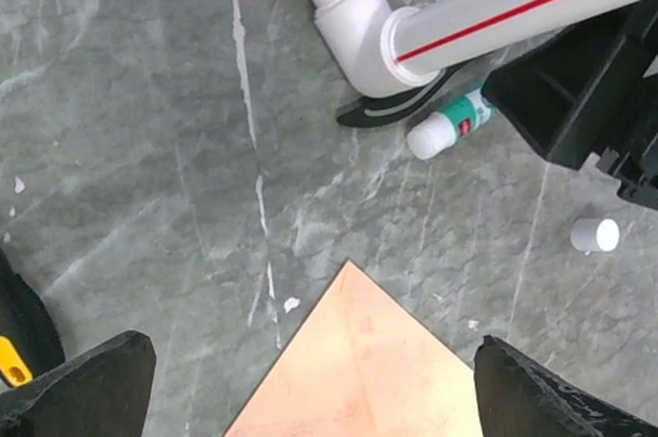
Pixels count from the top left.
Input: How far must the fingertips go to be at the envelope at (355, 436) in cm? Return JSON.
Output: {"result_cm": 19.4}
